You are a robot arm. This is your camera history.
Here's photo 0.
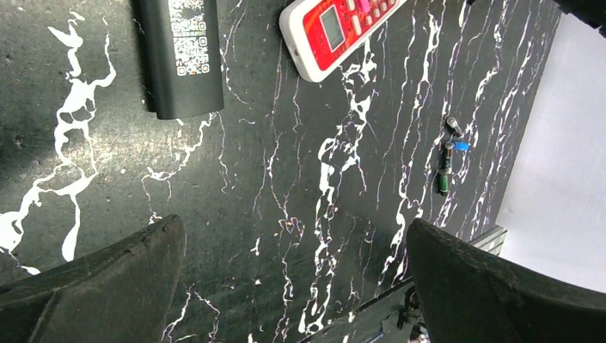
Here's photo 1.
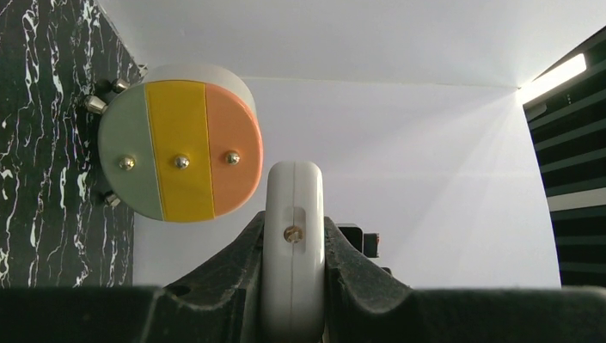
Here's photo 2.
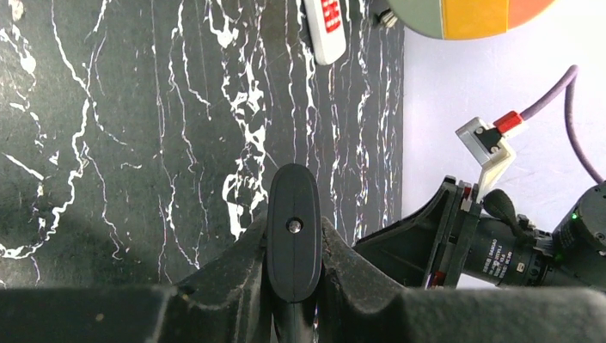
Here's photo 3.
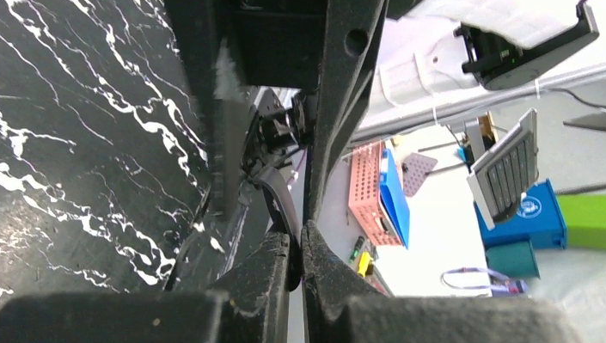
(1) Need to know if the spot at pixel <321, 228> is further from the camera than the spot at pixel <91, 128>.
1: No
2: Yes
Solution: 2
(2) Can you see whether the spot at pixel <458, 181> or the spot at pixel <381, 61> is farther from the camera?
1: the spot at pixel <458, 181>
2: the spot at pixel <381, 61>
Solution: 1
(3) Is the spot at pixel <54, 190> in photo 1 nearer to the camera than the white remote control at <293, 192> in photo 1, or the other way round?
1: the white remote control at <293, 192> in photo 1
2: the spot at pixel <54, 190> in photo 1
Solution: 1
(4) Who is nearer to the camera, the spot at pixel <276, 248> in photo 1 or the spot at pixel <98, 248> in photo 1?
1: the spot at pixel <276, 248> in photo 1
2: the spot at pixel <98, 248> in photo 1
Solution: 1
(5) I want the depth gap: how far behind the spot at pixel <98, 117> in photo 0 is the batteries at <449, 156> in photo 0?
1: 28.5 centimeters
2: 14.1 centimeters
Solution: 1
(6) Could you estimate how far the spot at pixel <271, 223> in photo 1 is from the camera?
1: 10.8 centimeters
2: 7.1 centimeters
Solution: 1
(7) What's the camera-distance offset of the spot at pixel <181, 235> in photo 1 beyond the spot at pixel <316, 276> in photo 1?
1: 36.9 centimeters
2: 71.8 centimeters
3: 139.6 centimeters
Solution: 2
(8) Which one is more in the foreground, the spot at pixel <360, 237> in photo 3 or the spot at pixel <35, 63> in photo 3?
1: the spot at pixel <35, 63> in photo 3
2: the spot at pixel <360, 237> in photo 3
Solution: 1
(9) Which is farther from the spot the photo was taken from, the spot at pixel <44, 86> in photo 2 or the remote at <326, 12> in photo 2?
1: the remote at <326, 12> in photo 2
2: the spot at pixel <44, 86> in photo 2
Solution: 1
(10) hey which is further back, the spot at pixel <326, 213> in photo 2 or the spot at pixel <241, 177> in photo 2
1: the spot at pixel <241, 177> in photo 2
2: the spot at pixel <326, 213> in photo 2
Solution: 2
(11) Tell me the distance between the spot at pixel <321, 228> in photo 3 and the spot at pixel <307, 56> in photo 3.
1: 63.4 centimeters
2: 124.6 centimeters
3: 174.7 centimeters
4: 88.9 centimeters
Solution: 1
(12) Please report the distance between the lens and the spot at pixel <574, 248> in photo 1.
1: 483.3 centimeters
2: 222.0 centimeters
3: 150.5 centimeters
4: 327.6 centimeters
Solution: 2
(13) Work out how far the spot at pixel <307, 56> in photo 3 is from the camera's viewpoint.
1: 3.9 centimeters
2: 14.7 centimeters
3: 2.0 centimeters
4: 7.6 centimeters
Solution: 2
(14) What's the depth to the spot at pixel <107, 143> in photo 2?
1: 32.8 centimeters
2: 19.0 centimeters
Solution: 2
